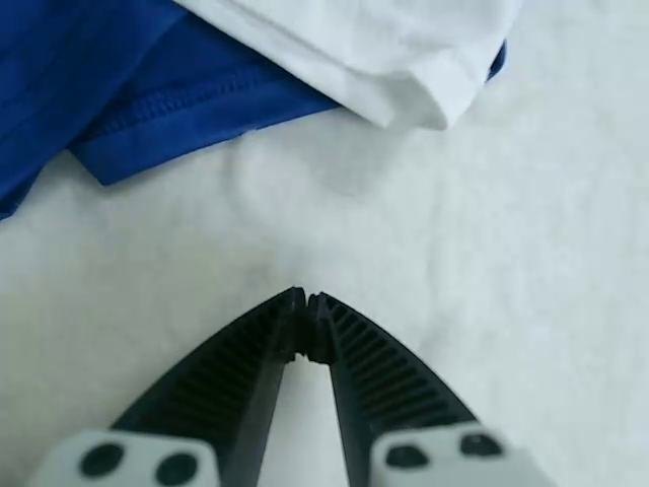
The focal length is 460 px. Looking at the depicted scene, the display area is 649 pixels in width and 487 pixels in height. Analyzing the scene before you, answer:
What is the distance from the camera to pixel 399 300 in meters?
0.156

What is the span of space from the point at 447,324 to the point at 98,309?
115 millimetres

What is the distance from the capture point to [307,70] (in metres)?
0.154

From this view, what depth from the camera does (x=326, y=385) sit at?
15.0cm

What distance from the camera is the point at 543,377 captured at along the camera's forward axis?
0.513 feet

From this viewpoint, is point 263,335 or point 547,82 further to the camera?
point 547,82

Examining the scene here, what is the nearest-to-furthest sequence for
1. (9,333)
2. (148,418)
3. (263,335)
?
(148,418), (263,335), (9,333)

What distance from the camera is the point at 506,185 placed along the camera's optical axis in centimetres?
16.3

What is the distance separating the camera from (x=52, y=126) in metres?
0.139

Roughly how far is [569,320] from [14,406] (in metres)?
0.184

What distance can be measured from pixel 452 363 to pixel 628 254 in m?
0.075

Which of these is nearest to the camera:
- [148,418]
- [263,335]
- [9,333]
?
[148,418]

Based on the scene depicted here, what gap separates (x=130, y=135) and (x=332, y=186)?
6.7 centimetres

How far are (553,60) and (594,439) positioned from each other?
0.444 feet

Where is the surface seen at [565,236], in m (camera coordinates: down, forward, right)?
(-0.002, 0.162, 0.081)

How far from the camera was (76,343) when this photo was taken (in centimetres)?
14.6

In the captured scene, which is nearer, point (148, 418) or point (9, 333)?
point (148, 418)

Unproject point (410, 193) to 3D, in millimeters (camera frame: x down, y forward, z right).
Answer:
(-18, 159, 26)

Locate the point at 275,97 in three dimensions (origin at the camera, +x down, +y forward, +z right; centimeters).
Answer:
(-5.0, 15.5, -2.1)

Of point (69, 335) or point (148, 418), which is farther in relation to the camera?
point (69, 335)

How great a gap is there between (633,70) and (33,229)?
0.218 meters

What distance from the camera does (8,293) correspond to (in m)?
0.145

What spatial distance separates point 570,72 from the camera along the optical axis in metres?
0.169
